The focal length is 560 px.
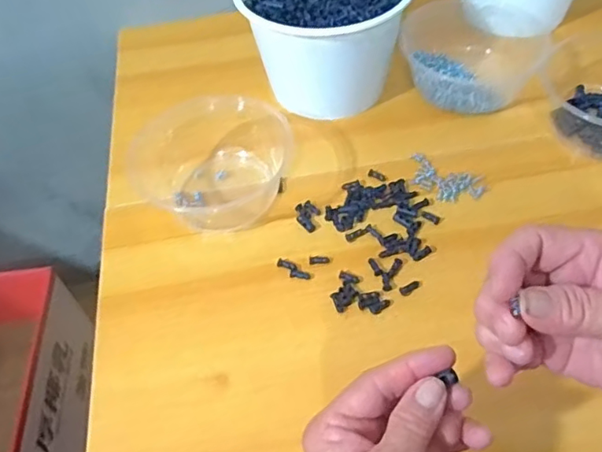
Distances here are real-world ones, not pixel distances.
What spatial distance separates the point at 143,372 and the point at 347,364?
0.14 meters

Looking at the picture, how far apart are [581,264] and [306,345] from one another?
0.701 feet

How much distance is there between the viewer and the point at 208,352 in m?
0.41

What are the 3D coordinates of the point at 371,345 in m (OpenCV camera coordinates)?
(0.053, 0.088, 0.408)

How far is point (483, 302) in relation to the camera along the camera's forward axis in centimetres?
24.9

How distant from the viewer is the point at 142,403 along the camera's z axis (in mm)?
386

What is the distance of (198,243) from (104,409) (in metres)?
0.15

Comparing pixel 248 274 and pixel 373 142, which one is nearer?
pixel 248 274

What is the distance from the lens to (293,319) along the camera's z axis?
1.382 ft

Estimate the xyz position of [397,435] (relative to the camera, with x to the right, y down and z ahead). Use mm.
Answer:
(44, 94, 247)

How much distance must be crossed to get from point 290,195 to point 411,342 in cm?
16.9

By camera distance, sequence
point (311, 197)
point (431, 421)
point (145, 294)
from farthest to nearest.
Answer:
1. point (311, 197)
2. point (145, 294)
3. point (431, 421)

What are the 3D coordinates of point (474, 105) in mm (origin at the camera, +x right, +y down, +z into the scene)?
(164, -113, 524)

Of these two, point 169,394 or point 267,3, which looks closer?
point 169,394

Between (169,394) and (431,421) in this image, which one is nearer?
(431,421)

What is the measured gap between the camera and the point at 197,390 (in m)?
0.39

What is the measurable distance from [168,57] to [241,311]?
35.6 cm

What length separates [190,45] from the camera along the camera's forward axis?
2.164 feet

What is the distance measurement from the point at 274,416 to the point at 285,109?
30.8 cm

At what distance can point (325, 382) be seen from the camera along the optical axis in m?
0.39

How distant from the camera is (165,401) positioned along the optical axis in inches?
15.24

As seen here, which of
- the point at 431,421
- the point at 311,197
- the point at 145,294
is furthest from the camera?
the point at 311,197

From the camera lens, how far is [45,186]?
84.0cm
